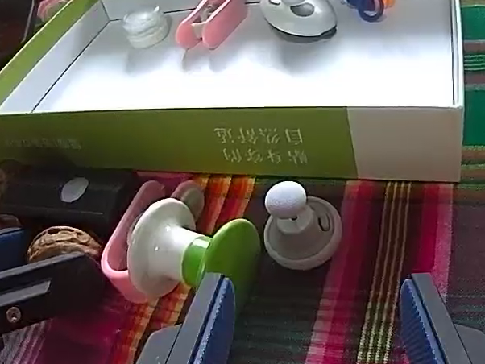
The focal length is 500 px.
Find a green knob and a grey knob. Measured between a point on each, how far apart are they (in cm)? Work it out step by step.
Green knob: at (196, 252), depth ≈ 14.3 cm
Grey knob: at (304, 232), depth ≈ 15.3 cm
Offset across the image ≈ 3.3 cm
Depth offset = 15.3 − 14.3 = 1.0 cm
Distance = √(offset across the image² + depth offset²) = √(3.3² + 1.0²) = 3.4 cm
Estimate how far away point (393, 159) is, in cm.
17.2
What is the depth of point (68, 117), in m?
0.191
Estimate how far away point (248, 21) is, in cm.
28.4
